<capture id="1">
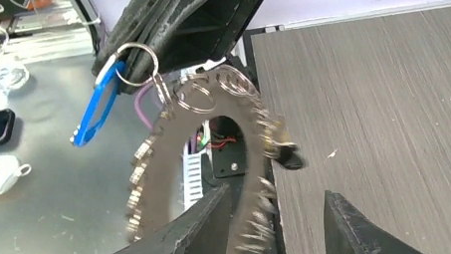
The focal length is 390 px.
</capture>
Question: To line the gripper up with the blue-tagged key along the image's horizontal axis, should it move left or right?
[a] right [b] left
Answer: [b] left

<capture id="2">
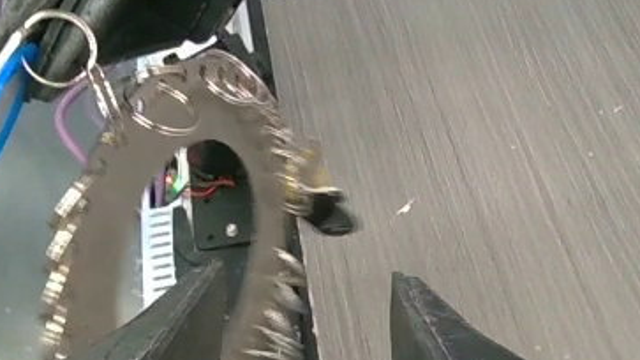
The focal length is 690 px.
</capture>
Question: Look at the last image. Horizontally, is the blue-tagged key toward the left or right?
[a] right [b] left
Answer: [b] left

